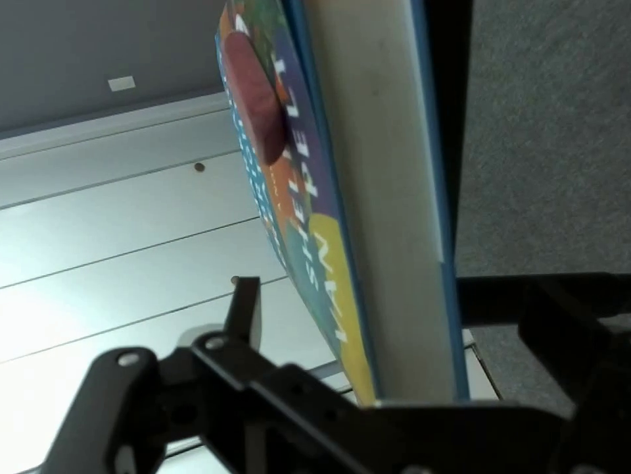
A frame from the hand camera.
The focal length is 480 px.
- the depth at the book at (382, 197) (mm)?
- 134 millimeters.
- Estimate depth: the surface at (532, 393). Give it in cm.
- About 99.3 centimeters.
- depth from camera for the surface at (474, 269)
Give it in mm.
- Maybe 1083 millimeters.
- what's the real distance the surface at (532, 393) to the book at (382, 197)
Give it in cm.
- About 101.3 centimeters.
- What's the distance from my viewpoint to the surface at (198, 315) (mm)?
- It's about 2220 millimeters away.
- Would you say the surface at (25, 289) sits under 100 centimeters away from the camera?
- no
